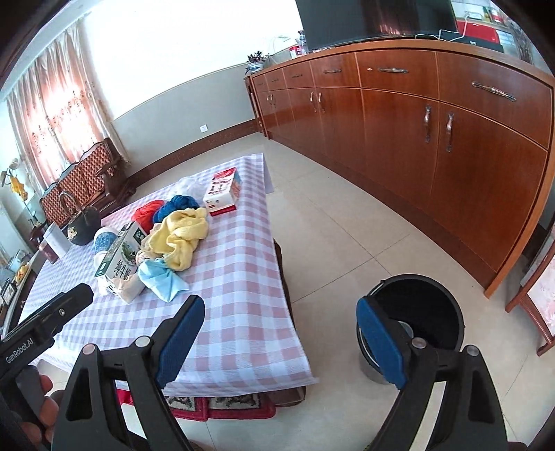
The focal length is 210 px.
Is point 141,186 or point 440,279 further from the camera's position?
point 141,186

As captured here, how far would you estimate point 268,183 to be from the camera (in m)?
0.625

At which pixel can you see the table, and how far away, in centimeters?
(239, 277), 24.3 centimeters

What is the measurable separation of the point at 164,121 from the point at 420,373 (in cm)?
289.1

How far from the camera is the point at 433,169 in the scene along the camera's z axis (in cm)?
58.4

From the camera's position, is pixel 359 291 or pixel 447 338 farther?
pixel 359 291

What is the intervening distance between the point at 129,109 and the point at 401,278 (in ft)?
9.836

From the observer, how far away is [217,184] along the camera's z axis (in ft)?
1.236

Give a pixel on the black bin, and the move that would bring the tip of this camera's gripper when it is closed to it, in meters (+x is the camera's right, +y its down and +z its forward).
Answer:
[423, 308], offset (0.367, 0.142, 0.307)

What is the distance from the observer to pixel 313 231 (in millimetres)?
959

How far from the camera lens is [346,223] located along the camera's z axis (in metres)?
0.950

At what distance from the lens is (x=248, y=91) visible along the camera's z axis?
209.5cm

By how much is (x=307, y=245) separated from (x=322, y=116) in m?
0.776

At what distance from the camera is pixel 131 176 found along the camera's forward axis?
2246 mm

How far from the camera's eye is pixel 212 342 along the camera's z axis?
18.9cm

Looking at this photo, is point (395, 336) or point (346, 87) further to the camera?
point (346, 87)

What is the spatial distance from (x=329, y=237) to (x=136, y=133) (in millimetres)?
2625

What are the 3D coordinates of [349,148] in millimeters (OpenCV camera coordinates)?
(367, -481, 1013)

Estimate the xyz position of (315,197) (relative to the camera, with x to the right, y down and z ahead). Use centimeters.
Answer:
(19.7, -22.9, 114.9)
